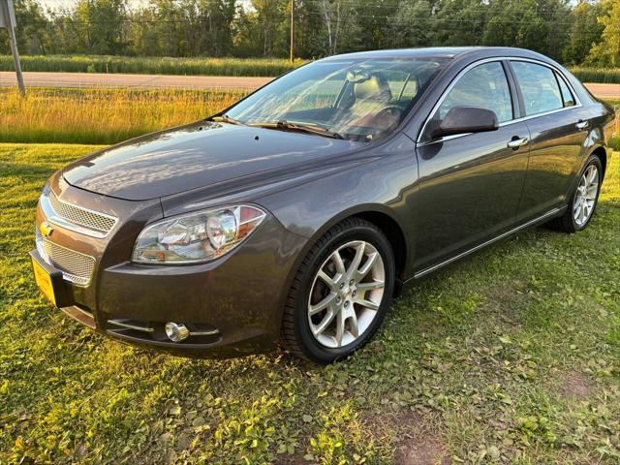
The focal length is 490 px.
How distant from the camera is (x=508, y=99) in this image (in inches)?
135

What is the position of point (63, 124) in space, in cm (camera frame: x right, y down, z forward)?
(-430, -189, 849)

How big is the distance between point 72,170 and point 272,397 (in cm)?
158

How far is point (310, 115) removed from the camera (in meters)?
3.13

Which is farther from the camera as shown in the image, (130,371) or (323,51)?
(323,51)

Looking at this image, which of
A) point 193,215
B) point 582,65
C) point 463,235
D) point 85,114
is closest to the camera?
point 193,215

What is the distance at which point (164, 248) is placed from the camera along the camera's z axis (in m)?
2.02

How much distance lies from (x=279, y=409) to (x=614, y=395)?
1623 millimetres

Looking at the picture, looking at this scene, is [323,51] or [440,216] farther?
[323,51]

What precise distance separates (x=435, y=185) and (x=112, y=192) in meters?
1.70

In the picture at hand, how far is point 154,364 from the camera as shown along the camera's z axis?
2.52m

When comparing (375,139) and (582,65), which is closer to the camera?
(375,139)

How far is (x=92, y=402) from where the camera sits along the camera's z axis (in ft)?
7.36

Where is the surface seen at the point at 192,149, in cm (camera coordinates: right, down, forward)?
(-65, -46, 267)

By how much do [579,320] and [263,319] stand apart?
82.6 inches

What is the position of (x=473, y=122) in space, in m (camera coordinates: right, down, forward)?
(0.92, -0.62, 2.74)

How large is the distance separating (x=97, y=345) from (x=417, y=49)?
9.43 feet

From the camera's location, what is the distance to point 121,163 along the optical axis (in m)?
2.54

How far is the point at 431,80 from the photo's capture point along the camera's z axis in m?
2.95

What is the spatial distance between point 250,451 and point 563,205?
11.2 ft

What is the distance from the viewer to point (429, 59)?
3.21 m

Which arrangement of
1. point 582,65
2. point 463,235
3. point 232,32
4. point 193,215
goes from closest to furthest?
point 193,215, point 463,235, point 582,65, point 232,32

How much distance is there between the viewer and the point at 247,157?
2490 mm
